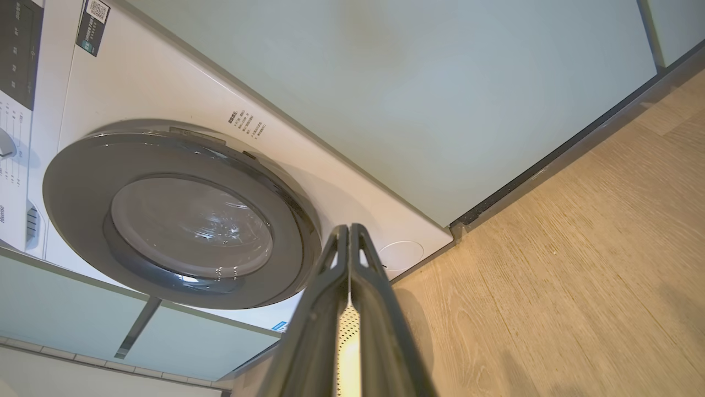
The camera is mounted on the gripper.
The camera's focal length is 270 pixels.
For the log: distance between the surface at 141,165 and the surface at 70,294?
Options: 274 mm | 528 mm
528 mm
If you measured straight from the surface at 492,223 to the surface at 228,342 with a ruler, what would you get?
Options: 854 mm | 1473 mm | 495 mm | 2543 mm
854 mm
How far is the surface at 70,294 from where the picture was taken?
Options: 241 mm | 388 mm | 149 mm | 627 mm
627 mm
